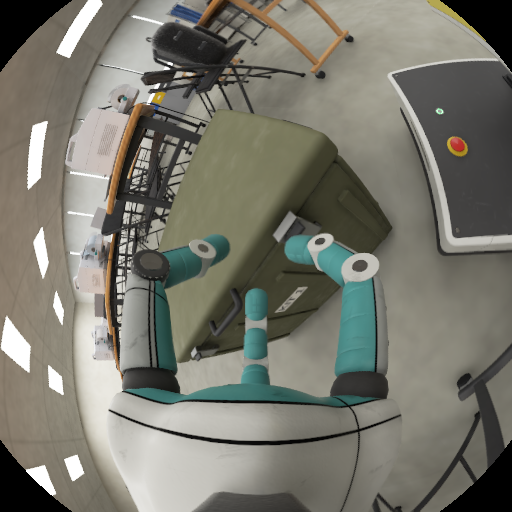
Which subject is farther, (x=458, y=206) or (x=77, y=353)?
(x=77, y=353)

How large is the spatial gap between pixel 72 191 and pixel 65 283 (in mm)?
3573

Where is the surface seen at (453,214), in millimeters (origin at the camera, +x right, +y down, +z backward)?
(347, -73, -197)

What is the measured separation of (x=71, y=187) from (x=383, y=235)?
6.404m

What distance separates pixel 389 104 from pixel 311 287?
78.6 cm

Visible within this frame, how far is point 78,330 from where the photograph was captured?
4.971 meters

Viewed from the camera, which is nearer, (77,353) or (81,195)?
(81,195)

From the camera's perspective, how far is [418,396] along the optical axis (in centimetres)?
31.8

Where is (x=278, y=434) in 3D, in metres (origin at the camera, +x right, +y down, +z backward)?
(0.003, 0.024, -0.018)

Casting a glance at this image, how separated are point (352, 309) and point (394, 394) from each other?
684 mm

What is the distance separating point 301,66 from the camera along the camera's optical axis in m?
0.799

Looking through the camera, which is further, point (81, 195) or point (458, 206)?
point (81, 195)

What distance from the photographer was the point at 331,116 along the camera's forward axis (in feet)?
2.169

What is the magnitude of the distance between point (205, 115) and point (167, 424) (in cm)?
286.4

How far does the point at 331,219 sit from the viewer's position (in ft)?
0.956

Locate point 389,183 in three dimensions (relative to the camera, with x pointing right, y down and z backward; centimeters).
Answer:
(44.5, -24.2, -49.2)

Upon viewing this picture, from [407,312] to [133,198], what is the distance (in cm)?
107.5

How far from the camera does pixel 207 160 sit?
0.395 m

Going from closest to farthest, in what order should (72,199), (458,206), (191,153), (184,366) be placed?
(458,206) → (184,366) → (191,153) → (72,199)

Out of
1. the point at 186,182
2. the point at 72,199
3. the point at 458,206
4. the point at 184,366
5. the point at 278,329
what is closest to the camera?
the point at 458,206

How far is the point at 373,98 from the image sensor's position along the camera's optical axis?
19.44 inches

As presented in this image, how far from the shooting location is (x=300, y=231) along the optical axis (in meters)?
0.218

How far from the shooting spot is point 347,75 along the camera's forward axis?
1.862ft
